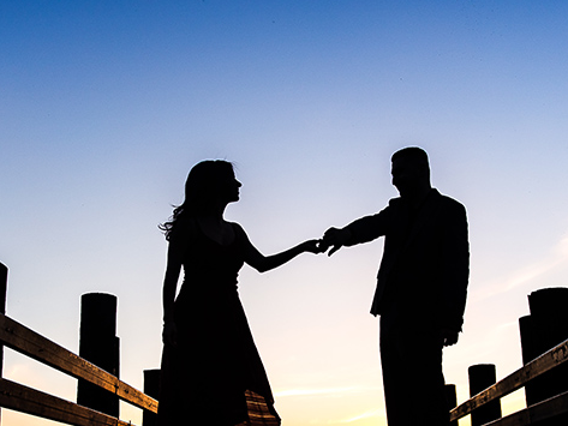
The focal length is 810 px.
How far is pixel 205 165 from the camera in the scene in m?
4.92

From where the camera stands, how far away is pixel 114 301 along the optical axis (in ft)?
27.2

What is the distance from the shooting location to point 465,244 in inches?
197

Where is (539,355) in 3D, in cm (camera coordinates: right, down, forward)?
(224, 125, 699)

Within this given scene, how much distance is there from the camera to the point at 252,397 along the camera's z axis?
5.11 m

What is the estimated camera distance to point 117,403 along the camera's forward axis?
7.98m

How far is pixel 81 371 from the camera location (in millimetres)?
6050

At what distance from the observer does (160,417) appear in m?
4.82

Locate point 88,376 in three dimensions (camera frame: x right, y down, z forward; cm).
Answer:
(-154, 128, 628)

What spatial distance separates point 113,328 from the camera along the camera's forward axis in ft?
26.9

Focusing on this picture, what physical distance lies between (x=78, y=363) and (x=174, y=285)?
5.09ft

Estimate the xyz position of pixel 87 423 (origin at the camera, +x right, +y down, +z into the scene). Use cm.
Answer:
(-153, 163, 619)

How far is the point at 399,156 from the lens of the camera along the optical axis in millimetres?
5244
